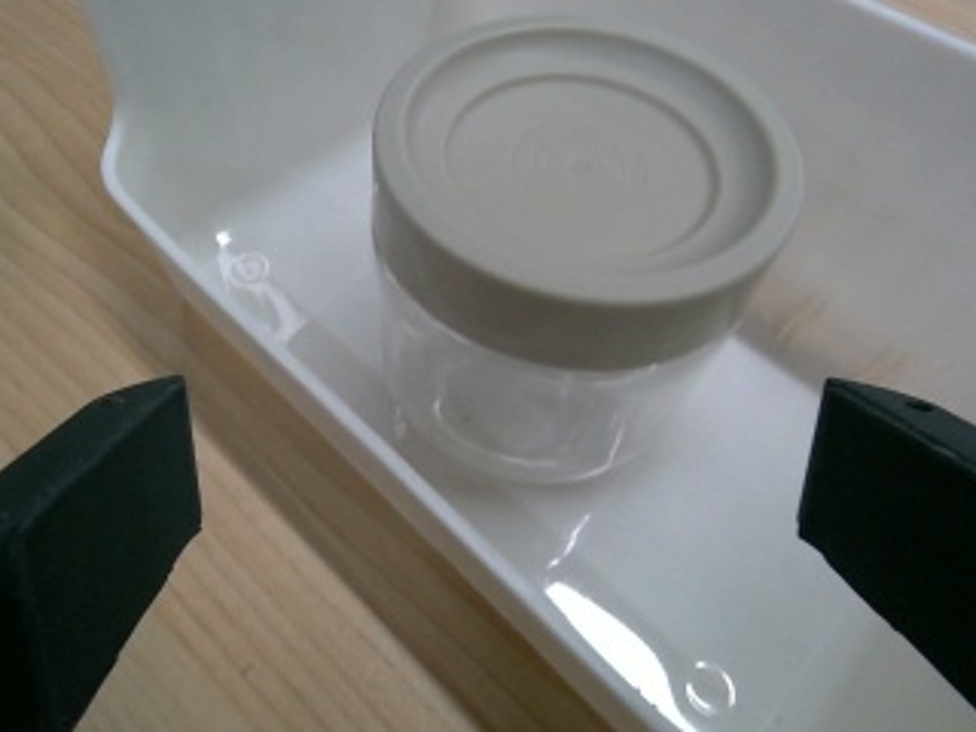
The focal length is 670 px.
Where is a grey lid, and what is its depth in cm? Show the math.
Position in the image: (590, 166)
Edges: (376, 149), (783, 242)
Apparent span = sqrt((783 - 376)**2 + (242 - 149)**2) = 417 px
Actual span ~ 7.1 cm
Distance from the camera = focal length * actual span / apparent span = 670 * 7.1 / 417 = 11.4 cm
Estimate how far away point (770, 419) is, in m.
0.193
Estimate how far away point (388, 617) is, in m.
0.162
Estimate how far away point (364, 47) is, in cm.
22.6
